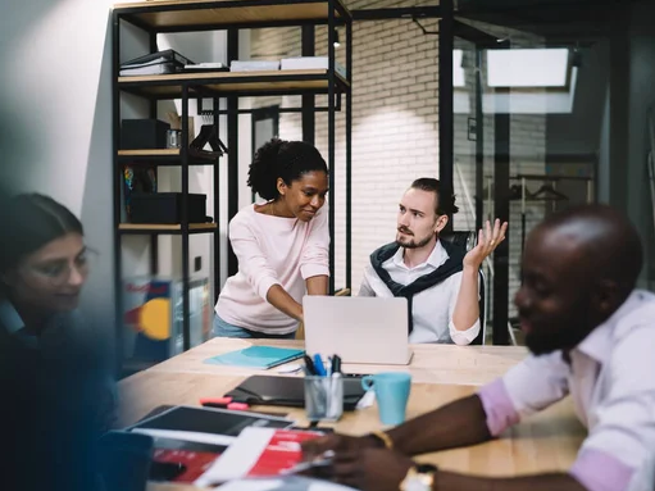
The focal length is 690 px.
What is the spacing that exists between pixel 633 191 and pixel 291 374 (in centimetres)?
318

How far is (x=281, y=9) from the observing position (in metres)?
3.20

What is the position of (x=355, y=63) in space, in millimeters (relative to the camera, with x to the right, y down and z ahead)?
(242, -1557, 5893)

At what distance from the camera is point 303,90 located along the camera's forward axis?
3499 millimetres

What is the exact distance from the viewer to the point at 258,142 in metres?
6.48

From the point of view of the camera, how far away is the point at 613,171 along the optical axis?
4095 mm

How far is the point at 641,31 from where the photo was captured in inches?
159

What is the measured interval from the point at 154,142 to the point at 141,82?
273 mm

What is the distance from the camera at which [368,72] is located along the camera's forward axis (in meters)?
5.81

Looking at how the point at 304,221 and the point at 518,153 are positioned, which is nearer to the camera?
the point at 304,221

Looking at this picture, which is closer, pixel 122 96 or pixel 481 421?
pixel 481 421

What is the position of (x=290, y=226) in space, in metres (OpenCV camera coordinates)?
(-0.13, -0.07, 2.48)

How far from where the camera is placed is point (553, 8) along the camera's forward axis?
4051 mm

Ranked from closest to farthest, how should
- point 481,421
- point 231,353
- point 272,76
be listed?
point 481,421
point 231,353
point 272,76

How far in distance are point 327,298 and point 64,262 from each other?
56.6 inches

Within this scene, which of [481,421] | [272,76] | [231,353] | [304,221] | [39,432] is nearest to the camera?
[39,432]

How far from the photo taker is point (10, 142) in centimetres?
21

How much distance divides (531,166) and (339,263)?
7.54 feet

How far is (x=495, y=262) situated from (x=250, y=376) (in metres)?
2.81

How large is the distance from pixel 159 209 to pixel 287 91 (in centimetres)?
93

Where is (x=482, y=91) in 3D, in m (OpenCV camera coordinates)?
(0.93, -0.93, 4.14)

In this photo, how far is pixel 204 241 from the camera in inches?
144

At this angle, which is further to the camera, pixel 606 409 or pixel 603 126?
pixel 603 126
